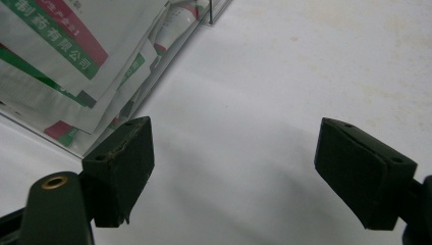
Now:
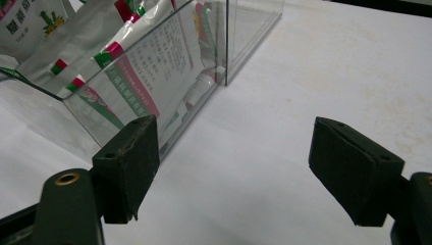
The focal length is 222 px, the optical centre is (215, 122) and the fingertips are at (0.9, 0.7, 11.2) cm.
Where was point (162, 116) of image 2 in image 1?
[115, 59]
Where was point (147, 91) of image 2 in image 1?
[75, 14]
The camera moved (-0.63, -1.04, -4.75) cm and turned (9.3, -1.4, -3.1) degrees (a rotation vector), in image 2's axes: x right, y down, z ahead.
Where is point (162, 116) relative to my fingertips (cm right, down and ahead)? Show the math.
Match in image 1: (115, 59)
Lens distortion: small
With the camera's turn undone = (115, 59) rotated by (-9.3, 1.4, 3.1) degrees = (127, 92)
Parallax in x = 127 - 162 = -35 px
Pixels from centre = 127 - 215 = -88 px
Depth = (focal length * move right - pixels from centre * move ahead) / parallax = (222 * (-0.63) - (-88) * (-4.75)) / (-35) = (-139.86 - 418) / (-35) = -557.86 / (-35) = 15.9 cm
Right of the camera = (x - centre x) * depth / focal length = (162 - 215) * 15.9 / 222 = -3.8 cm
Down from the camera = (y - centre y) * depth / focal length = (116 - 122) * 15.9 / 222 = -0.4 cm
From the fingertips = (right, down, depth) - fingertips = (-3.8, -0.4, 15.9) - (0.9, 0.7, 11.2) = (-4.7, -1.1, 4.7) cm
Between the fingers? no
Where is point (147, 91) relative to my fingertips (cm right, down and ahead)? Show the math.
Match in image 1: (75, 14)
Lens distortion: small
With the camera's turn undone = (75, 14) rotated by (-9.3, 1.4, 3.1) degrees = (96, 50)
Parallax in x = 96 - 147 = -51 px
Pixels from centre = 96 - 215 = -119 px
Depth = (focal length * move right - pixels from centre * move ahead) / parallax = (222 * (-0.63) - (-119) * (-4.75)) / (-51) = (-139.86 - 565.25) / (-51) = -705.11 / (-51) = 13.8 cm
Right of the camera = (x - centre x) * depth / focal length = (147 - 215) * 13.8 / 222 = -4.2 cm
Down from the camera = (y - centre y) * depth / focal length = (91 - 122) * 13.8 / 222 = -1.9 cm
From the fingertips = (right, down, depth) - fingertips = (-4.2, -1.9, 13.8) - (0.9, 0.7, 11.2) = (-5.1, -2.6, 2.6) cm
Between the fingers? no
